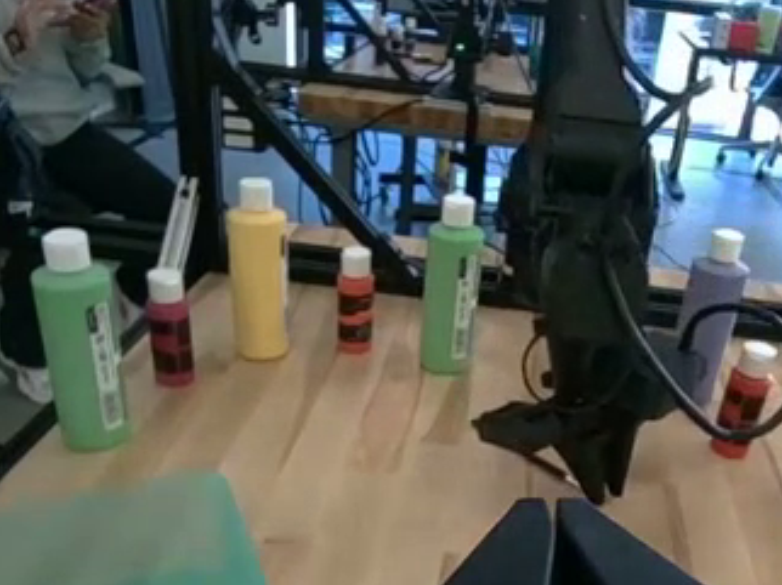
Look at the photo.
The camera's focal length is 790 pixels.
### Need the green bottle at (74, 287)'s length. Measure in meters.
0.164 meters.

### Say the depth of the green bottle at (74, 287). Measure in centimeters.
53.3 centimeters.

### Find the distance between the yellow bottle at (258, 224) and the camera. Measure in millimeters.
664 millimeters.

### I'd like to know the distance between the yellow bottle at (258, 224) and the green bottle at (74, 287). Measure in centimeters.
17.4 centimeters.

